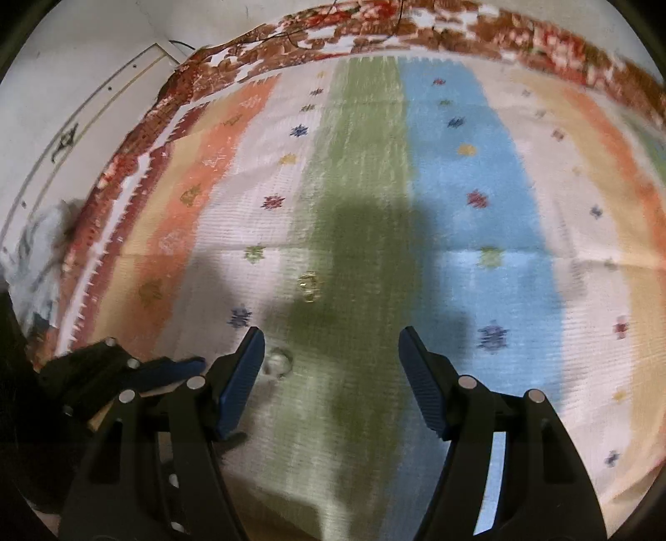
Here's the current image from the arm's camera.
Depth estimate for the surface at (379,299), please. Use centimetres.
About 17.5 cm from the camera.
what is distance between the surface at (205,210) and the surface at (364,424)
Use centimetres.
Approximately 26.5 cm.
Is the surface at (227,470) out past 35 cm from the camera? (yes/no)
No
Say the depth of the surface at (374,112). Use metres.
Somewhere near 0.267 m.
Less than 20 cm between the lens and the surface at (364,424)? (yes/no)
Yes
